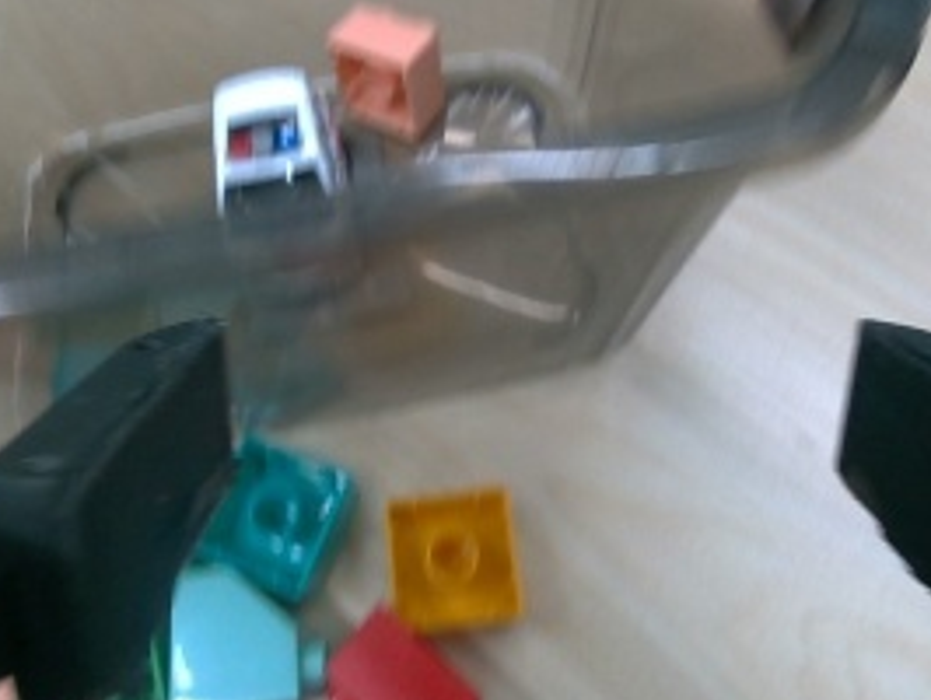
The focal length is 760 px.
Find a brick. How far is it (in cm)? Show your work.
Pixel: (453, 561)
Edge pixels: (444, 496), (462, 628)
Span in pixels = sqrt((462 - 444)**2 + (628 - 496)**2) = 133 px
Actual span ~ 3.2 cm
Depth = focal length * actual span / span in pixels = 760 * 3.2 / 133 = 18.3 cm
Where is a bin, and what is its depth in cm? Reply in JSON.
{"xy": [708, 148], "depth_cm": 10.8}
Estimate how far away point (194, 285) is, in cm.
10.4
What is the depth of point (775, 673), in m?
0.194
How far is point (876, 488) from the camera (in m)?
0.087
